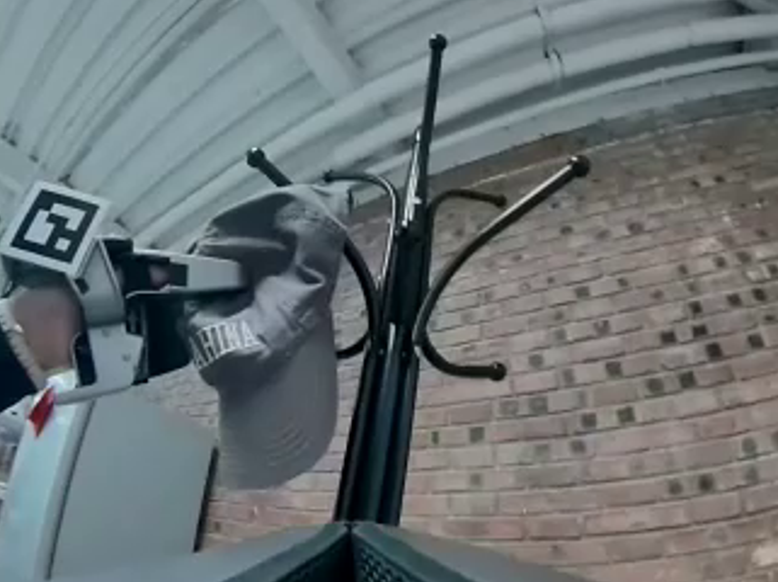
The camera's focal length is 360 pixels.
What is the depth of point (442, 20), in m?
1.188
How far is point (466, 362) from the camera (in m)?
1.005
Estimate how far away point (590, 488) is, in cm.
69.6
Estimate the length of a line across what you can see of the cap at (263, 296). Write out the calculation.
Physical size ≈ 24.8 cm
Edges: (254, 489), (269, 193)
Apparent size = √((269 − 254)² + (489 − 193)²) = 296 px
